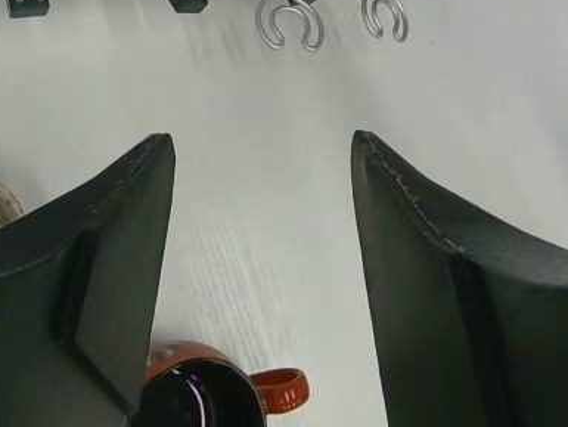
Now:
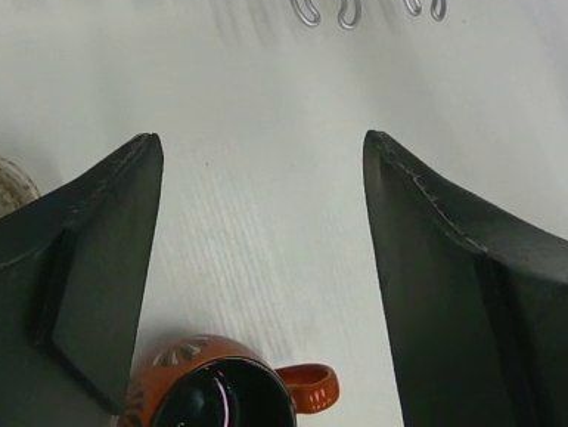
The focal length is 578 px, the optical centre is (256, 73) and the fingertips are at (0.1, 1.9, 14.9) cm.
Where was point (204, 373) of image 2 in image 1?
[178, 375]
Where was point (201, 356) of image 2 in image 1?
[173, 358]
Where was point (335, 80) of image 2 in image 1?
[303, 100]
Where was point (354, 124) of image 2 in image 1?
[325, 142]
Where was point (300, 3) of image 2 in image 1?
[265, 28]
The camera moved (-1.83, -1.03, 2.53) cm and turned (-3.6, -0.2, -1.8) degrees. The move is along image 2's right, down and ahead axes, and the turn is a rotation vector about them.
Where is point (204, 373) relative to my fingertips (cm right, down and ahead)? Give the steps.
Match in image 1: (178, 375)
Lens distortion: small
Without the rotation = (178, 375) rotated by (3.6, 0.2, 1.8) degrees = (174, 328)
Parallax in y = 328 - 373 = -45 px
Pixels from centre = 328 - 73 = 255 px
Depth = (focal length * move down - pixels from centre * move ahead) / parallax = (578 * (-1.03) - 255 * 2.53) / (-45) = (-595.34 - 645.15) / (-45) = -1240.49 / (-45) = 27.6 cm
Right of the camera = (x - centre x) * depth / focal length = (204 - 256) * 27.6 / 578 = -2.5 cm
Down from the camera = (y - centre y) * depth / focal length = (373 - 73) * 27.6 / 578 = 14.3 cm
From the fingertips = (right, down, depth) - fingertips = (-2.5, 14.3, 27.6) - (0.1, 1.9, 14.9) = (-2.6, 12.4, 12.7) cm
Between the fingers? no
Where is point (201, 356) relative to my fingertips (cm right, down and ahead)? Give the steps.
Match in image 1: (173, 358)
Lens distortion: small
Without the rotation = (173, 358) rotated by (3.6, 0.2, 1.8) degrees = (169, 311)
Parallax in y = 311 - 356 = -45 px
Pixels from centre = 311 - 73 = 238 px
Depth = (focal length * move down - pixels from centre * move ahead) / parallax = (578 * (-1.03) - 238 * 2.53) / (-45) = (-595.34 - 602.14) / (-45) = -1197.48 / (-45) = 26.6 cm
Right of the camera = (x - centre x) * depth / focal length = (201 - 256) * 26.6 / 578 = -2.5 cm
Down from the camera = (y - centre y) * depth / focal length = (356 - 73) * 26.6 / 578 = 13.0 cm
From the fingertips = (right, down, depth) - fingertips = (-2.5, 13.0, 26.6) - (0.1, 1.9, 14.9) = (-2.6, 11.1, 11.7) cm
Between the fingers? no
